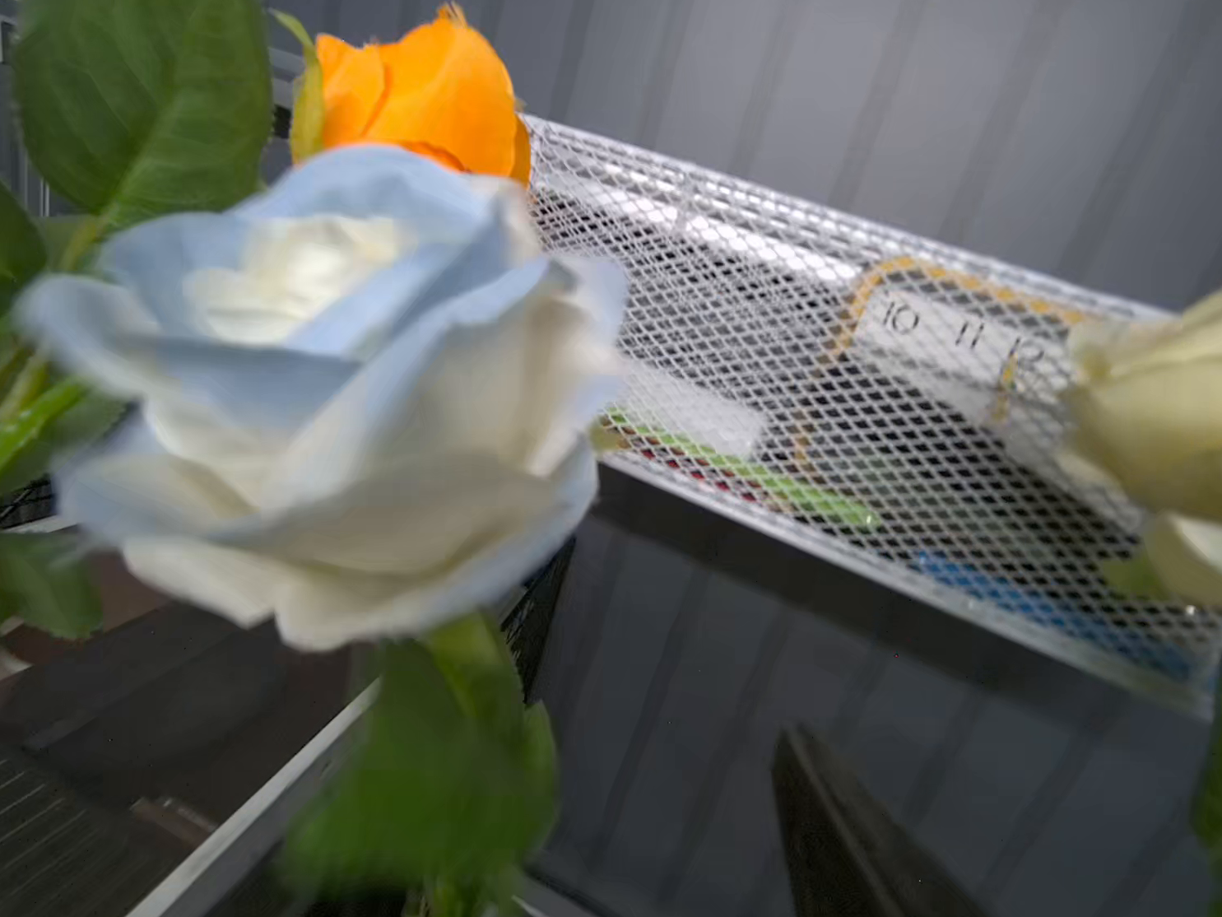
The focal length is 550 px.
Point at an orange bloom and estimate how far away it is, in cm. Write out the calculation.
Position in the image: (424, 95)
Edge pixels: (324, 103), (513, 92)
Size in the image = √((513 − 324)² + (103 − 92)²) = 189 px
Physical size ≈ 4.6 cm
Distance from the camera = focal length × physical size ÷ size in the image = 550 × 4.6 ÷ 189 = 13.4 cm
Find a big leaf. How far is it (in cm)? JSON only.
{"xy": [144, 81], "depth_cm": 10.2}
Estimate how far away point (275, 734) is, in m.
0.173
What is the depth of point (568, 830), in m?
0.418
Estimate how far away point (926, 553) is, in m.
0.189
